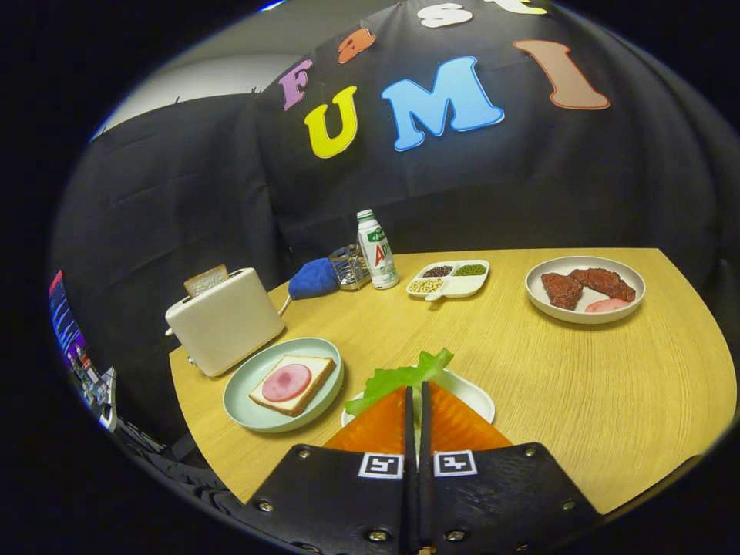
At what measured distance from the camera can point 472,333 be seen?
336mm

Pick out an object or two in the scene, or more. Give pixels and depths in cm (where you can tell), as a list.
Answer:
- blue cloth [314,277]: 67.3 cm
- white tray [475,395]: 21.2 cm
- white bottle [378,250]: 55.8 cm
- green plate [245,384]: 33.6 cm
- leafy greens [400,378]

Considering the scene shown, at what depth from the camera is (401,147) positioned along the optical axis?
0.658 metres

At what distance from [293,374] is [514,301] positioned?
1.218 ft

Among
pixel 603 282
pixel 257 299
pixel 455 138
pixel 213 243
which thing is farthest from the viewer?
pixel 213 243

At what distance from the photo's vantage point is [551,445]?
126 millimetres

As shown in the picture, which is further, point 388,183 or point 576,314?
point 388,183

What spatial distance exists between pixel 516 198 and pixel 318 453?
65.5 centimetres

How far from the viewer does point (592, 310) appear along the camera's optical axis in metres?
0.248

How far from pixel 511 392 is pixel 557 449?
9.6 centimetres

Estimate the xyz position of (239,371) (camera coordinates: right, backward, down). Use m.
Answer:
(-0.221, -0.347, 0.169)

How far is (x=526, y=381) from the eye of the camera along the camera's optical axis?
21.3 centimetres

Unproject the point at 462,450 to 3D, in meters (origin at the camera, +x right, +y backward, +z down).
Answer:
(0.030, -0.066, 0.072)

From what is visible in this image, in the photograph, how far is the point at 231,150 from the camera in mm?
1079

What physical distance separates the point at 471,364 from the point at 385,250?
14.13 inches

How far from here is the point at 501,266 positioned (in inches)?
20.42

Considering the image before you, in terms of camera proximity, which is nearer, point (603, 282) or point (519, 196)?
point (603, 282)

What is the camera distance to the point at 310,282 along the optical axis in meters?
0.670
